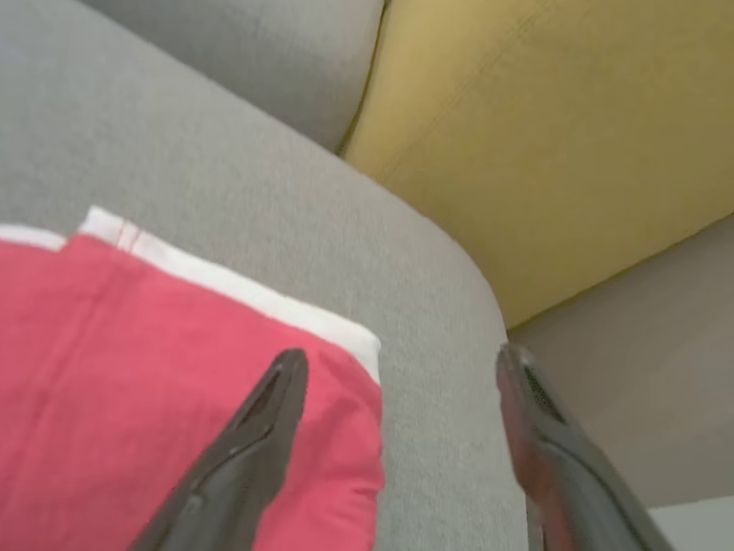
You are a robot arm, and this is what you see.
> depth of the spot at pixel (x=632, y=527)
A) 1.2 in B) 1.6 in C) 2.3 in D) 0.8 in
C)
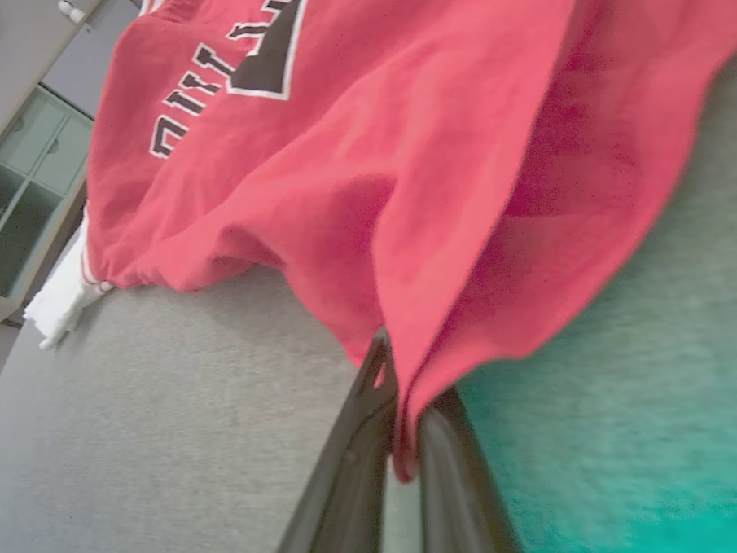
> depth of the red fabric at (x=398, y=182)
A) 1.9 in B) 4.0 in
B)
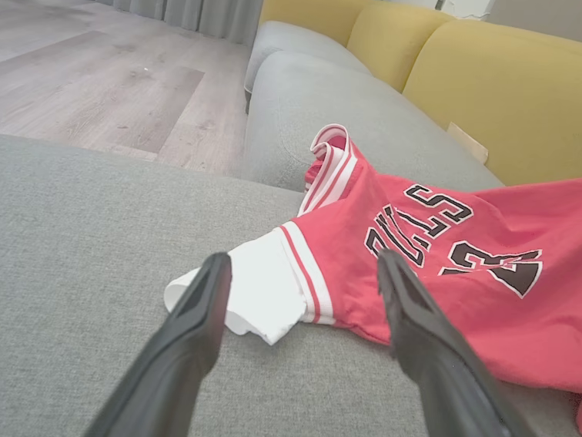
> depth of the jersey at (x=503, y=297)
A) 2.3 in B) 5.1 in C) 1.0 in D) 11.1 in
D)
